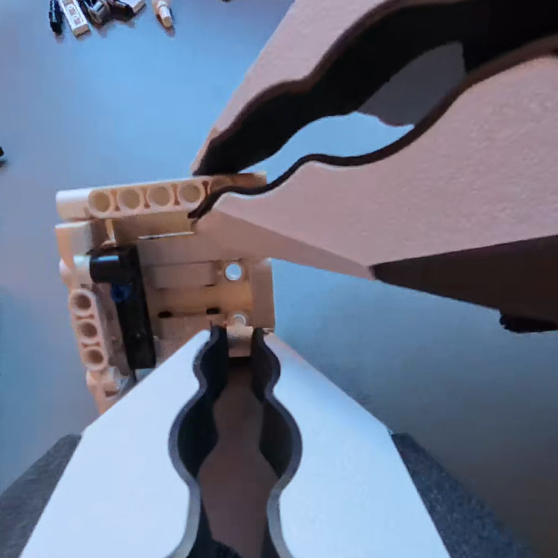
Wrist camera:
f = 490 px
how far away is the surface at 356,281 from the camera in this shot
(in centimetres) Answer in a sentence.
Along the camera's viewing axis, the surface at 356,281 is 18.2 centimeters out.
What's the depth to the surface at 481,191, in centimetres? Answer in a sentence.
The range from the camera to the surface at 481,191 is 8.5 centimeters.
Camera-to-surface at 379,194 range, in centimetres? Answer in a sentence.
In this image, the depth of the surface at 379,194 is roughly 9.6 centimeters.
What's the range from the camera to the surface at 349,22, in centimetres? Tell me briefly.
The depth at the surface at 349,22 is 10.3 centimeters.
Need the closer of the surface at 507,200 and the surface at 1,251 to the camera. Answer in a sentence.
In the depth comparison of the surface at 507,200 and the surface at 1,251, the closer one is the surface at 507,200.
The surface at 460,239 — depth, in centimetres? Answer in a sentence.
The camera is separated from the surface at 460,239 by 8.6 centimeters.
